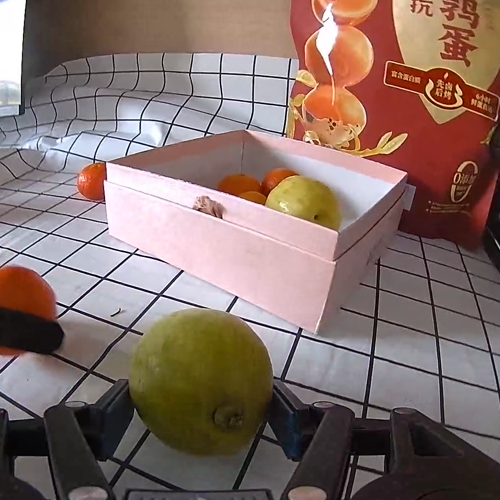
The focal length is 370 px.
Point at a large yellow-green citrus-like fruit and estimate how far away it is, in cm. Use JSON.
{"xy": [199, 382], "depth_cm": 11.3}
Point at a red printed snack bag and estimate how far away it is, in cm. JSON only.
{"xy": [417, 88], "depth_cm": 26.4}
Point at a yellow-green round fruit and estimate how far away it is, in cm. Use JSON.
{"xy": [303, 202], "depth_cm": 26.7}
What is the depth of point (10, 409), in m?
0.17
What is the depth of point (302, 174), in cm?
37.6
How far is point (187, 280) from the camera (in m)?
0.27
